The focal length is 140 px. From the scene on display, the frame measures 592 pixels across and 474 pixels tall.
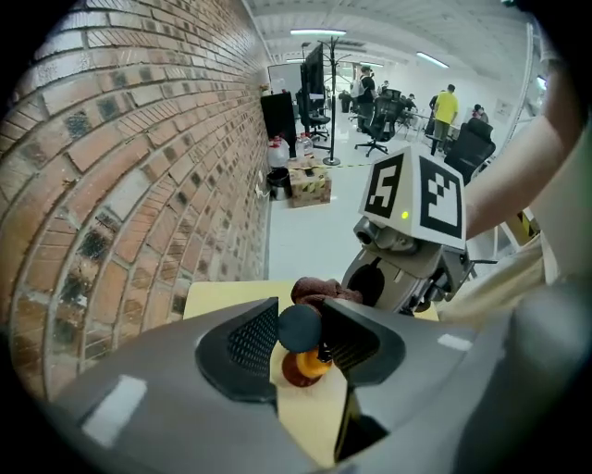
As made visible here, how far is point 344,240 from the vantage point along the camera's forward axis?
1.250m

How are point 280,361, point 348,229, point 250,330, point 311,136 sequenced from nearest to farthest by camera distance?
point 250,330
point 280,361
point 348,229
point 311,136

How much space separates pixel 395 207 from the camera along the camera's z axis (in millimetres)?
86

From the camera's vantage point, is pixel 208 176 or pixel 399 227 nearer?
pixel 399 227

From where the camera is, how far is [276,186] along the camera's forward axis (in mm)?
1483

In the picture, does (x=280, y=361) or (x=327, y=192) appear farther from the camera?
(x=327, y=192)

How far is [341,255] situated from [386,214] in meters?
1.132

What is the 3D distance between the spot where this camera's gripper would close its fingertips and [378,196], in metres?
0.107

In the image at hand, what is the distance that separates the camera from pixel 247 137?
0.955m

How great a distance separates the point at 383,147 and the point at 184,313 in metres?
3.422

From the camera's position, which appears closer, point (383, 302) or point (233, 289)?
point (383, 302)

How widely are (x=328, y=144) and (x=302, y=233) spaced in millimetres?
2276

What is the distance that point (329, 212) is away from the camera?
4.795 feet

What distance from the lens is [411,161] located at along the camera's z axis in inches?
2.77

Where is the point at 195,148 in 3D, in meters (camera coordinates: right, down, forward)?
(-0.368, -0.304, 0.389)

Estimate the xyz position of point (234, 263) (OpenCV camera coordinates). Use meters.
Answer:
(-0.304, 0.145, 0.625)

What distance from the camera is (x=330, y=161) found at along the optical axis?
2109mm

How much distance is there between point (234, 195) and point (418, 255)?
0.789 meters

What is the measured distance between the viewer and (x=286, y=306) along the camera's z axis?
0.914 ft

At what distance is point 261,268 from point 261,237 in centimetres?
24.8

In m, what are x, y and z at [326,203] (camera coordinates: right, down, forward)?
(0.326, -0.340, 1.546)

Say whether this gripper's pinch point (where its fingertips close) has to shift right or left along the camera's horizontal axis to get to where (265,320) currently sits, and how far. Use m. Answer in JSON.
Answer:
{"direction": "left", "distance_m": 0.029}

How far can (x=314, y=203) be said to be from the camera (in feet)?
4.973

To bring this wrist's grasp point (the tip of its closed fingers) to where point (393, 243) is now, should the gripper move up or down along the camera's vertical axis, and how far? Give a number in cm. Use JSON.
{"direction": "up", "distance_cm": 4.5}

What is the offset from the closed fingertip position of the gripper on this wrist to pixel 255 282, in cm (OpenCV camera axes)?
(-11.0, 6.6, 20.7)

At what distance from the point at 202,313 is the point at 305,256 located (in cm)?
95.7

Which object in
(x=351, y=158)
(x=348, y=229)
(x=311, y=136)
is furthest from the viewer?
(x=311, y=136)
